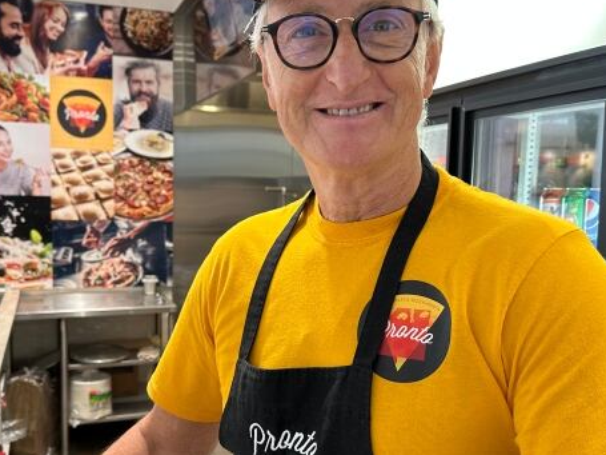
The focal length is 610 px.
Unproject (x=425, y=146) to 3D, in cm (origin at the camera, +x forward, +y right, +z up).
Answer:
(248, 50, 33)

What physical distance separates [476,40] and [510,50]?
22 centimetres

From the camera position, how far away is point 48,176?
4.85m

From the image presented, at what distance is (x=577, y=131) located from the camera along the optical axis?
1.72m

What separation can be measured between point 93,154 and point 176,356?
4053 mm

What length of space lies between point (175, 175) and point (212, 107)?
2.21ft

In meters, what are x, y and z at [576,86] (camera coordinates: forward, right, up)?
(1.56, 0.70, 0.36)

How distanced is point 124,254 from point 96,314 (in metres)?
0.81

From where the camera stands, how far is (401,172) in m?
1.04

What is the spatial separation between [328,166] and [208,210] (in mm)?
4285

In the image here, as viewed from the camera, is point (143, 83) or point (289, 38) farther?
point (143, 83)

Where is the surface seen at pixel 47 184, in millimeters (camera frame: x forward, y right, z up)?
(4851, -2058, 344)

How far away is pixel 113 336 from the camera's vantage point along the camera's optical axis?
5.06 metres

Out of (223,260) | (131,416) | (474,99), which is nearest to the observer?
(223,260)

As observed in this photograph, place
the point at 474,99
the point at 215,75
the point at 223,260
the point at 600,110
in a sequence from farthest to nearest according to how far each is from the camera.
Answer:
the point at 215,75 > the point at 474,99 > the point at 600,110 > the point at 223,260

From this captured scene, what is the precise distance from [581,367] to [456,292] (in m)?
0.20

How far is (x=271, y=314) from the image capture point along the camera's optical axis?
1.11m

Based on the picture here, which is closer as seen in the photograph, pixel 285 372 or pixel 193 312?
pixel 285 372

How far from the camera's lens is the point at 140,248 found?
17.0 feet

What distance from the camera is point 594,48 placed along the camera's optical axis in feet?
4.87

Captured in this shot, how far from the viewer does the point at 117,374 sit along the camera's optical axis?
4.90 metres

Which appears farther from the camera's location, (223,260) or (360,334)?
(223,260)

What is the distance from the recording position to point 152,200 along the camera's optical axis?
5.18 m
